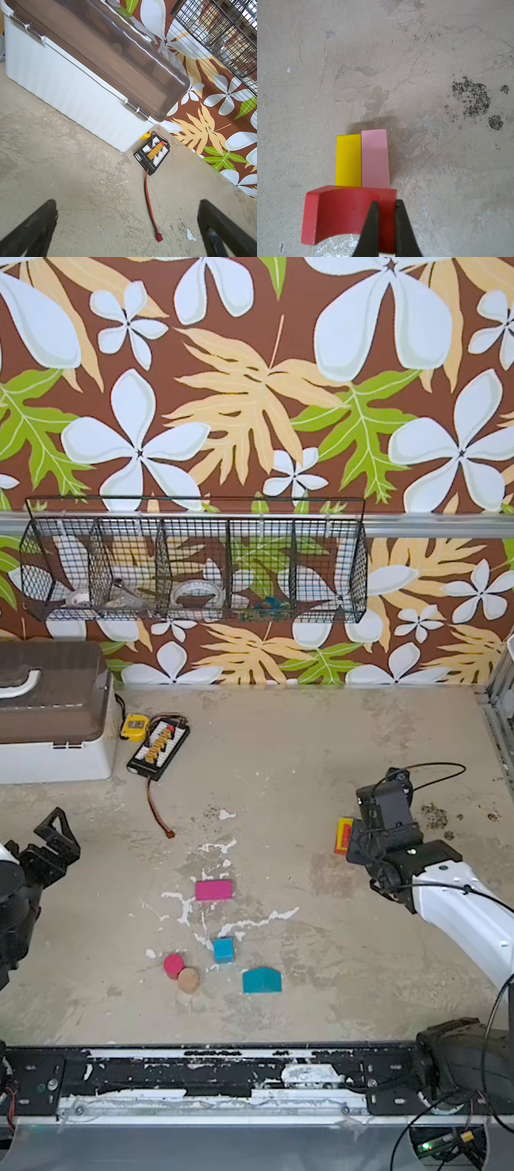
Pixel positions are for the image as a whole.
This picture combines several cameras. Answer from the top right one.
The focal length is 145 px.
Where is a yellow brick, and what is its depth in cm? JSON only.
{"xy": [348, 160], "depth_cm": 16.0}
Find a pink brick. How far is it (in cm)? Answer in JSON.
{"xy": [374, 159], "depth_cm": 15.9}
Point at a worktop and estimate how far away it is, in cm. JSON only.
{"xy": [268, 89], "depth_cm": 22.1}
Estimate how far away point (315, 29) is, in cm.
24.3
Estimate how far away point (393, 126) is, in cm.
19.6
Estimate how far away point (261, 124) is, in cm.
20.8
